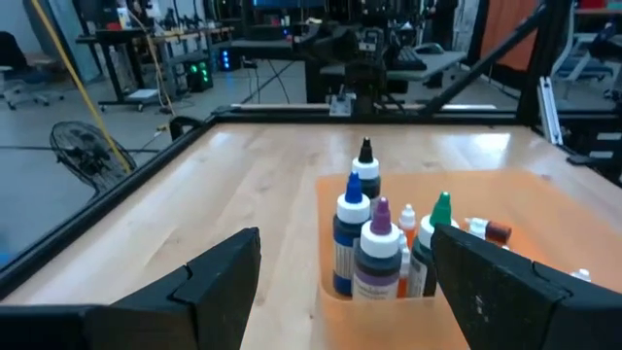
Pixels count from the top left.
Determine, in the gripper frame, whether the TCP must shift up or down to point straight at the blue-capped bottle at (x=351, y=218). Down
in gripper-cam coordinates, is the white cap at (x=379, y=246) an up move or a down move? Down
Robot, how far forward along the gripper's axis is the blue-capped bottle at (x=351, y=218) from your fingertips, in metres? 0.132 m
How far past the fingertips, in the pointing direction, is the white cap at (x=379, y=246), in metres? 0.091 m
